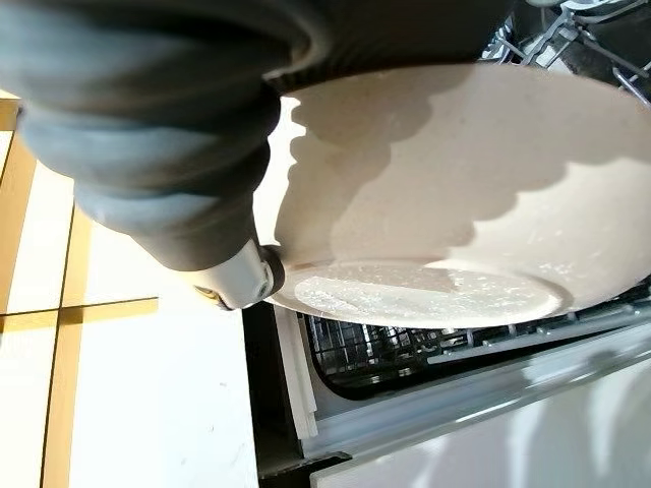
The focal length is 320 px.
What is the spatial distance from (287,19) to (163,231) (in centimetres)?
4.2

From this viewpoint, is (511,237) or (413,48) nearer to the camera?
(413,48)

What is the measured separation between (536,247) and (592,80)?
4.4 centimetres

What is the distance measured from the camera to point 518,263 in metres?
0.098

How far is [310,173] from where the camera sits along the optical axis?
0.093 meters

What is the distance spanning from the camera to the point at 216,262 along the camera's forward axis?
0.082m

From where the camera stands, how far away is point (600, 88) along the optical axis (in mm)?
77

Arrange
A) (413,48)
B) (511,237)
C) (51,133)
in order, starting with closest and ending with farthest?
(51,133)
(413,48)
(511,237)

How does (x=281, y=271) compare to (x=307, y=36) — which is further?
(x=281, y=271)

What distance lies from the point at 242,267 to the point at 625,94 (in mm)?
106

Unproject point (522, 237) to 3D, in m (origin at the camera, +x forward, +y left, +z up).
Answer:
(0.094, -0.061, 0.007)

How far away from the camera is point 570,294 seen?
118mm

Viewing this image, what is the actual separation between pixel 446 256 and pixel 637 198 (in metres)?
0.051

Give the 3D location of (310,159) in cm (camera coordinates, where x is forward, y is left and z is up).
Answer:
(9.1, 0.0, 2.9)

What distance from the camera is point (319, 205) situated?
3.91 inches

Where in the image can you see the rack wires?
[407,347]

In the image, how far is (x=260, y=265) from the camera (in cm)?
10.3

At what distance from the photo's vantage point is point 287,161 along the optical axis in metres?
0.092
